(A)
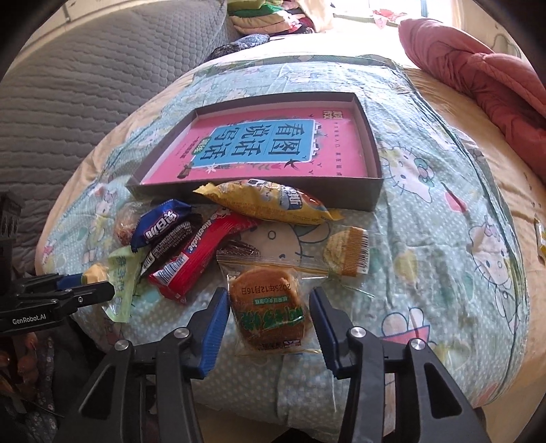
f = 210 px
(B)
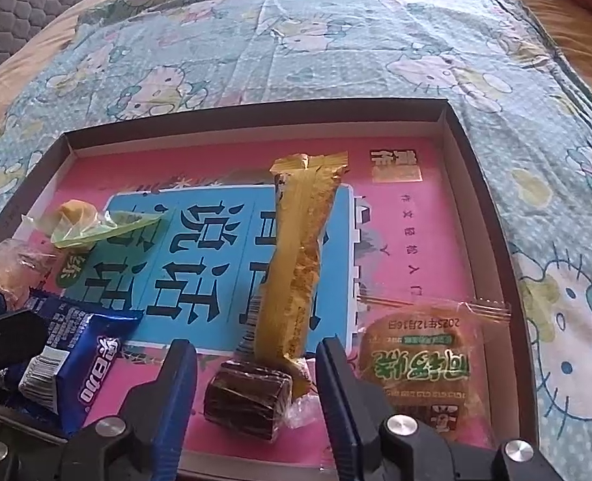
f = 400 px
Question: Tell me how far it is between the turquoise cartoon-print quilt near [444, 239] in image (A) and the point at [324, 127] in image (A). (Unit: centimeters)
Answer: The distance is about 21.3 cm.

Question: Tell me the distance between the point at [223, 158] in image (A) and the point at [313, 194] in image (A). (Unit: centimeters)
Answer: Around 14.2 cm, point to point.

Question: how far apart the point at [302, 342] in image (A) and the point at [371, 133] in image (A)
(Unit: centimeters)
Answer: 21.7 cm or so.

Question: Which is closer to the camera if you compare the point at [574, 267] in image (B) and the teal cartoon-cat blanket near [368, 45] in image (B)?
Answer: The point at [574, 267] in image (B) is nearer.

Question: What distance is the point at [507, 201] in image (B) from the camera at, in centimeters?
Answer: I'd estimate 22.3 cm.

